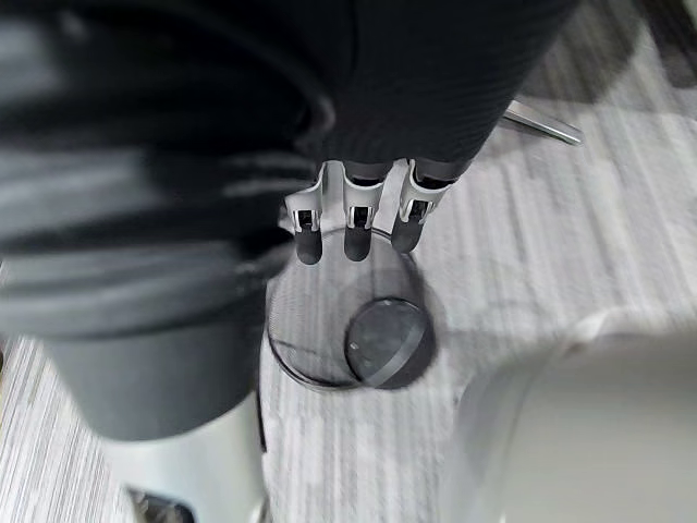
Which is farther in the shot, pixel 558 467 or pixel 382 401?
pixel 382 401

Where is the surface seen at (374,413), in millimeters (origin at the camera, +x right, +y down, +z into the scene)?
(62, 244, 578)

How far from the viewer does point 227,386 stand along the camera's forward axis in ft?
0.199

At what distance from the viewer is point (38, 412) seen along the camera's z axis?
992 mm

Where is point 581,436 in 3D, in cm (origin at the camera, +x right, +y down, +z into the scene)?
(11.0, 7.3, 14.8)

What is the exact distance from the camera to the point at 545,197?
0.588 metres

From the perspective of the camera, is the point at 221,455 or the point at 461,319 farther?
the point at 461,319

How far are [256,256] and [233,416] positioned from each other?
3.2cm

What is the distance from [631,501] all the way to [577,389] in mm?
48

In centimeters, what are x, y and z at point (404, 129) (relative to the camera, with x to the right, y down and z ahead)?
(1.4, -3.2, 7.2)

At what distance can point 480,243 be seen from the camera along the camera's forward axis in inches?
23.88

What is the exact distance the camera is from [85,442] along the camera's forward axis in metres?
0.848

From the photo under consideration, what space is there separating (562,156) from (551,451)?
62.0 cm

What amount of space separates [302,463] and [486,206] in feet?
1.937

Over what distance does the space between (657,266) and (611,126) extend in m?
0.270

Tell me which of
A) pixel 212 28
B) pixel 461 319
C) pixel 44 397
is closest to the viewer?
pixel 212 28

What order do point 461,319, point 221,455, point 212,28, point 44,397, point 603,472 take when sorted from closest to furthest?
point 212,28 → point 221,455 → point 603,472 → point 461,319 → point 44,397

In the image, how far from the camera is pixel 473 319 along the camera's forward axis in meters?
0.566

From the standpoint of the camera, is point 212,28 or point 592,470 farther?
point 592,470

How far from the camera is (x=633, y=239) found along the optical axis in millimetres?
512

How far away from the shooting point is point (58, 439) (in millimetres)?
902

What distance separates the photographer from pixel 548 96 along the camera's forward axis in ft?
2.132

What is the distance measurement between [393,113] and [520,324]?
56.1cm
